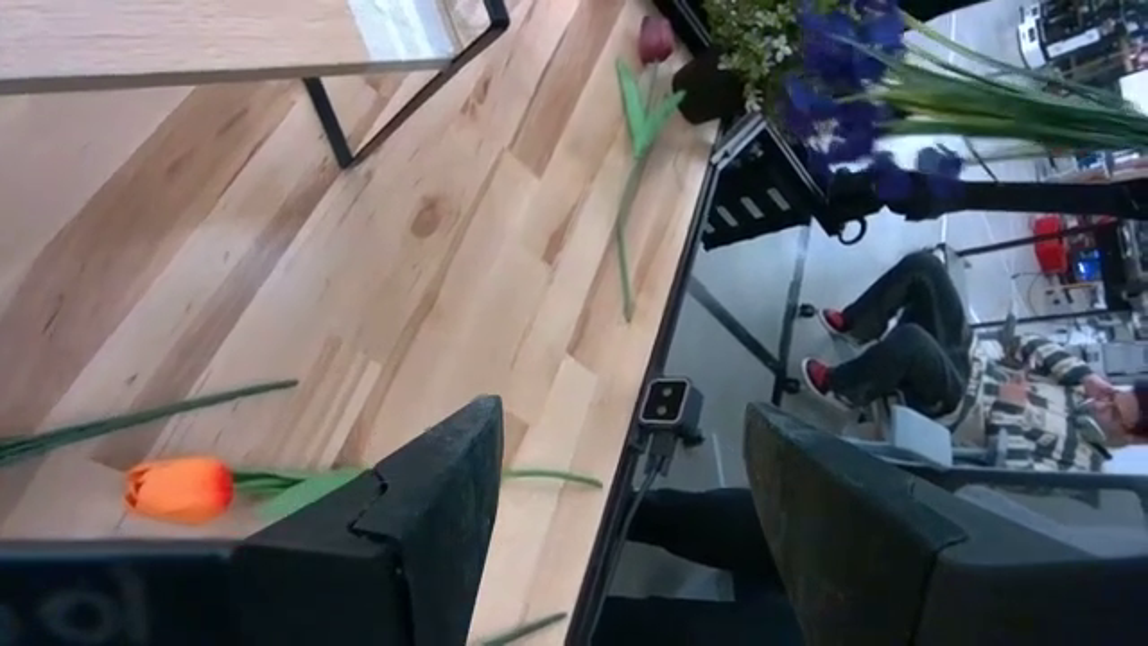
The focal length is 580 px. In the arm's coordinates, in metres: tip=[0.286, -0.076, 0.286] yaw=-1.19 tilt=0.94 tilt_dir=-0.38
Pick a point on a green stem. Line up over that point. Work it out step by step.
Green stem: at (567, 476)
Spot straight below the gripper: (232, 469)
Gap right in the image ≈ 0.245 m
Gap up in the image ≈ 0.001 m
Image right, in the arm's axes = (cos(yaw), sin(yaw)) = (cos(-1.19), sin(-1.19)) = (0.372, -0.928)
Image up, in the arm's axes = (-sin(yaw), cos(yaw)) = (0.928, 0.372)
Move = gap right × image right + gap up × image up = 0.245 × (0.372, -0.928) + 0.001 × (0.928, 0.372) = (0.092, -0.227) m
Target = tip + move = (0.286, -0.076) + (0.092, -0.227) = (0.378, -0.303) m
Length of the move = √(0.092² + (-0.227)²) = 0.245 m
Lined up already (within 0.02 m)? 0.245 ≥ 0.02, so no
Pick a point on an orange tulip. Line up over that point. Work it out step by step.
Orange tulip: at (182, 490)
Spot straight below the gripper: (232, 469)
Gap right in the image ≈ -0.026 m
Gap up in the image ≈ -0.011 m
Image right, in the arm's axes = (cos(yaw), sin(yaw)) = (cos(-1.19), sin(-1.19)) = (0.372, -0.928)
Image up, in the arm's axes = (-sin(yaw), cos(yaw)) = (0.928, 0.372)
Move = gap right × image right + gap up × image up = -0.026 × (0.372, -0.928) + (-0.011) × (0.928, 0.372) = (-0.020, 0.020) m
Target = tip + move = (0.286, -0.076) + (-0.020, 0.020) = (0.266, -0.056) m
Length of the move = √((-0.020)² + 0.020²) = 0.028 m
Lined up already (within 0.02 m)? 0.028 ≥ 0.02, so no
